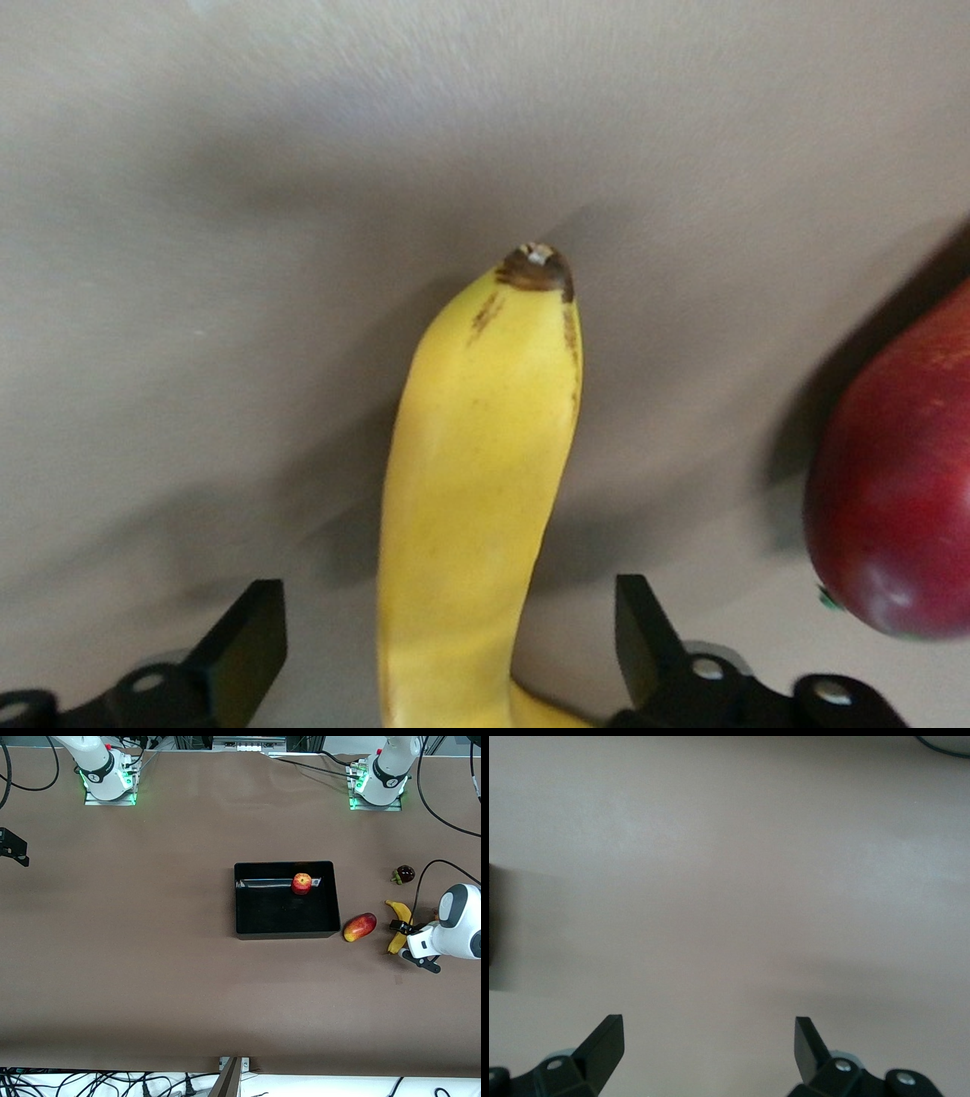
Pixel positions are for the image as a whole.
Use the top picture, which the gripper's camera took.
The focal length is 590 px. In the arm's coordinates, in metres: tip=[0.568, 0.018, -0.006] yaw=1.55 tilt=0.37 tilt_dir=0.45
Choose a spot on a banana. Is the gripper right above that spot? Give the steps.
Banana: pixel (478, 501)
Spot straight below the gripper: (453, 592)
Error right in the image ≈ 0.004 m
Error up in the image ≈ 0.051 m
Image right, in the arm's axes = (cos(yaw), sin(yaw)) = (cos(1.55), sin(1.55)) = (0.021, 1.000)
Image up, in the arm's axes = (-sin(yaw), cos(yaw)) = (-1.000, 0.021)
Move = error right × image right + error up × image up = 0.004 × (0.021, 1.000) + 0.051 × (-1.000, 0.021) = (-0.051, 0.005) m
Target = tip + move = (0.568, 0.018) + (-0.051, 0.005) = (0.517, 0.023) m
Length of the move = √((-0.051)² + 0.005²) = 0.051 m
Lined up (within 0.02 m)? 0.051 ≥ 0.02, so no
